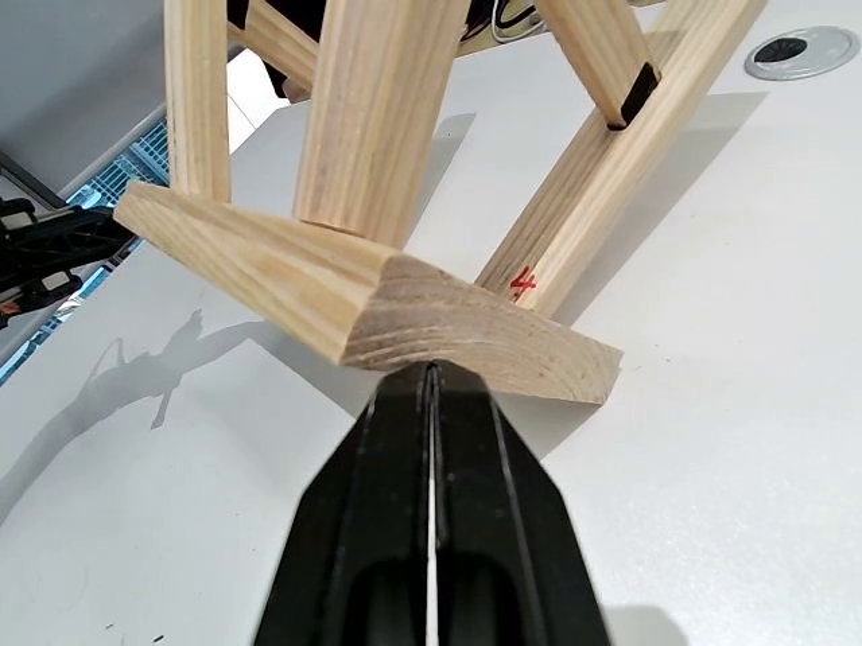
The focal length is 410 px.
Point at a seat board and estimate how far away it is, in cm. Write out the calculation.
Pixel: (271, 276)
Endpoints: (345, 365), (380, 244)
Size in the image = √((380 − 345)² + (365 − 244)²) = 126 px
Physical size ≈ 2.9 cm
Depth = focal length × physical size ÷ size in the image = 410 × 2.9 ÷ 126 = 9.4 cm
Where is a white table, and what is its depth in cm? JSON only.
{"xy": [727, 443], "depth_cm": 15.0}
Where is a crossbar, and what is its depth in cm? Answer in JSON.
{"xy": [593, 34], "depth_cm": 14.4}
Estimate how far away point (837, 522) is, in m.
0.124
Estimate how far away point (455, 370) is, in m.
0.090
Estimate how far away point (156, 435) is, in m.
0.324
